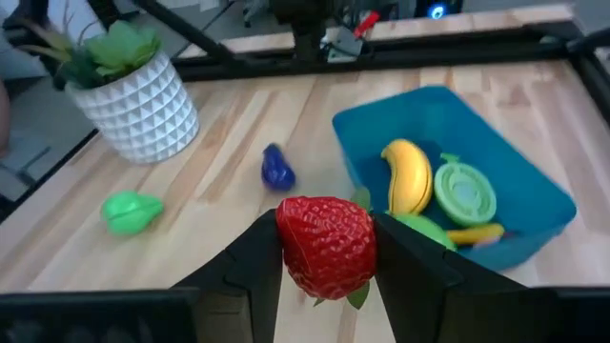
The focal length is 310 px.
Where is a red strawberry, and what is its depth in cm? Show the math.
Pixel: (325, 225)
Opposite edges: (320, 197), (337, 298)
Size in the image = sqrt((337 - 320)**2 + (298 - 197)**2) = 102 px
Real size ~ 3.1 cm
Depth = focal length * real size / size in the image = 310 * 3.1 / 102 = 9.4 cm
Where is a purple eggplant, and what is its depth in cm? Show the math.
Pixel: (278, 176)
Opposite edges: (262, 177), (286, 163)
Size in the image = sqrt((286 - 262)**2 + (177 - 163)**2) = 28 px
Real size ~ 3.0 cm
Depth = focal length * real size / size in the image = 310 * 3.0 / 28 = 33.2 cm
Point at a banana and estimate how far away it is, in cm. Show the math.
Pixel: (410, 194)
Opposite edges: (391, 178), (431, 172)
Size in the image = sqrt((431 - 391)**2 + (178 - 172)**2) = 40 px
Real size ~ 3.7 cm
Depth = focal length * real size / size in the image = 310 * 3.7 / 40 = 28.7 cm
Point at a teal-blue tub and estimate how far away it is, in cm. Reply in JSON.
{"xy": [424, 115], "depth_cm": 34.6}
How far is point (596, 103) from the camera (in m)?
0.347
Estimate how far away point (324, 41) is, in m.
0.506
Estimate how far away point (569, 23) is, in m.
0.430
